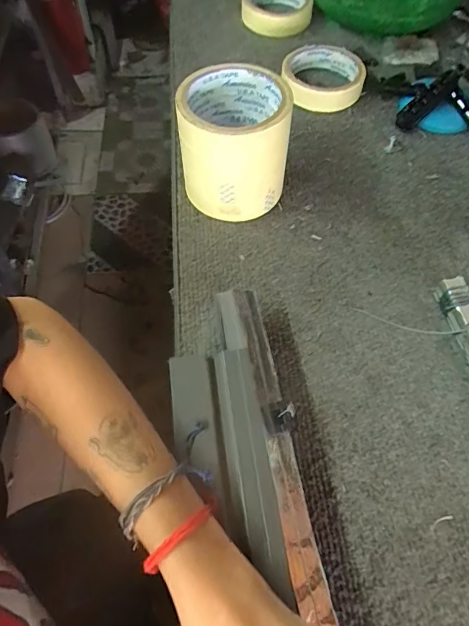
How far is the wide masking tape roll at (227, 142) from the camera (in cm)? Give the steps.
Edge pixels: (234, 62), (234, 223)
Real size: about 14.0 cm
Apparent size = 223 - 62 = 161 px
Focal length: about 440 px
Distance = focal length * real size / apparent size = 440 * 14.0 / 161 = 38.3 cm
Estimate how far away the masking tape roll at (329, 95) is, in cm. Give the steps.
Edge pixels: (281, 76), (366, 76)
Real size: about 9.6 cm
Apparent size = 366 - 281 = 85 px
Distance = focal length * real size / apparent size = 440 * 9.6 / 85 = 49.7 cm
